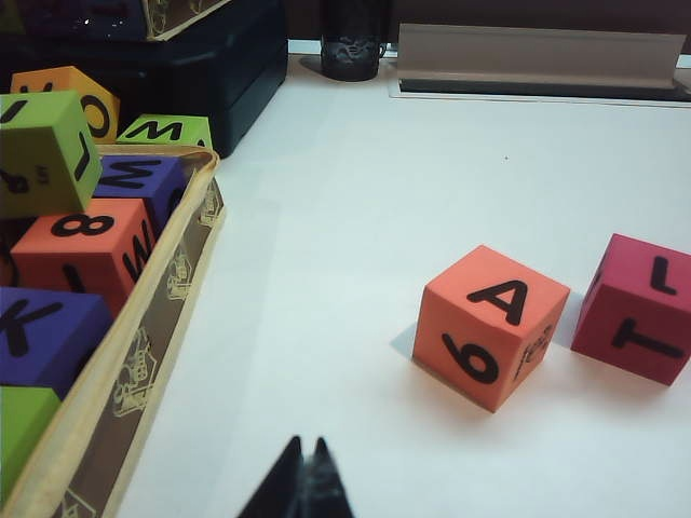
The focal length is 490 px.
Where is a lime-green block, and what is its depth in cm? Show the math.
Position in the image: (51, 167)
Opposite edges: (51, 92), (51, 213)
Apparent span = 213 − 92 = 121 px
Physical span ≈ 6.5 cm
Distance from the camera = focal length × physical span / apparent span = 490 × 6.5 / 121 = 26.3 cm
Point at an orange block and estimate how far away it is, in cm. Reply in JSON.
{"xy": [94, 250], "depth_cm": 24.1}
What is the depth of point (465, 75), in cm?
64.1
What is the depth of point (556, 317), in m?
0.240
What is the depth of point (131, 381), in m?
0.212
